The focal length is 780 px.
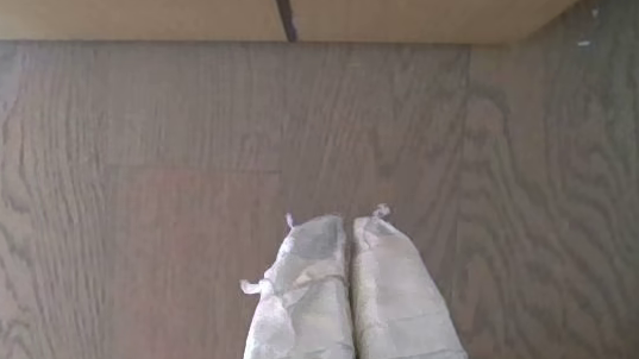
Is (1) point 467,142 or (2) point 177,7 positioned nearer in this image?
(2) point 177,7

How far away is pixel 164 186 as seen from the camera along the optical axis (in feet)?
1.88

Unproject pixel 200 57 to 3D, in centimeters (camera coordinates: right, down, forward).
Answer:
(-8.8, -8.7, 57.3)

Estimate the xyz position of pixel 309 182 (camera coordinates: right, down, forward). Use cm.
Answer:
(-0.8, 0.4, 57.5)

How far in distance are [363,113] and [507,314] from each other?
18.3 cm

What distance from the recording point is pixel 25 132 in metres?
0.57

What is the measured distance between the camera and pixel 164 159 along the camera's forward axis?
0.57 metres

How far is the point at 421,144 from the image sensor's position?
576mm

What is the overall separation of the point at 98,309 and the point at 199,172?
0.13 meters

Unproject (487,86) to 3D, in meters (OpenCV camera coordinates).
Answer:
(0.119, -0.065, 0.577)

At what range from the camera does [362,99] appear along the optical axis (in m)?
0.57

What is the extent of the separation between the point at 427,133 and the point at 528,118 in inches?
2.87

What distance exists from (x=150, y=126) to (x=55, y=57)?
0.285 feet

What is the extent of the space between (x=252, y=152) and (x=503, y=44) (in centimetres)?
19.0

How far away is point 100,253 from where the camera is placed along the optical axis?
57.2 cm

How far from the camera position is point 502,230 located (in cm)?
57.5

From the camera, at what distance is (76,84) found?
57.3 centimetres

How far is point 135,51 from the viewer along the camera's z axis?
573 mm

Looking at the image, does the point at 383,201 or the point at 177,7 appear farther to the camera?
the point at 383,201

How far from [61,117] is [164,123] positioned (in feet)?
0.26
